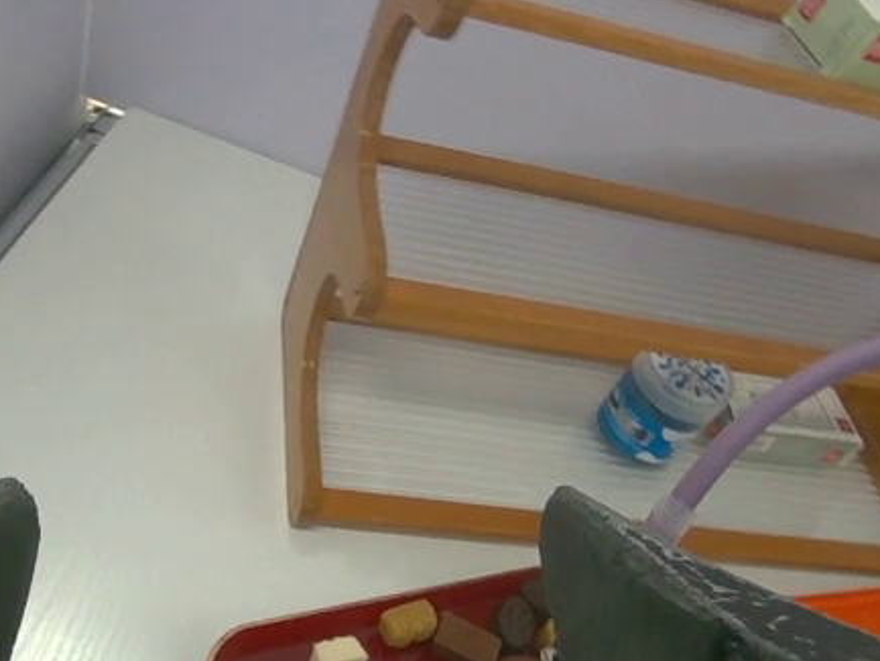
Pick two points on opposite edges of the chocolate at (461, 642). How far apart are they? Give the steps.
Actual size ≈ 3.8 cm
Edges: (434, 629), (496, 660)
Size in the image = √((496 − 434)² + (660 − 629)²) = 69 px
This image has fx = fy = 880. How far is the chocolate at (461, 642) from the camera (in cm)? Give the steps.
Distance = focal length × actual size / size in the image = 880 × 3.8 / 69 = 48.5 cm
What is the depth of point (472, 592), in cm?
51.4
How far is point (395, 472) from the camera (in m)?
0.569
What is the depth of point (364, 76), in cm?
47.8
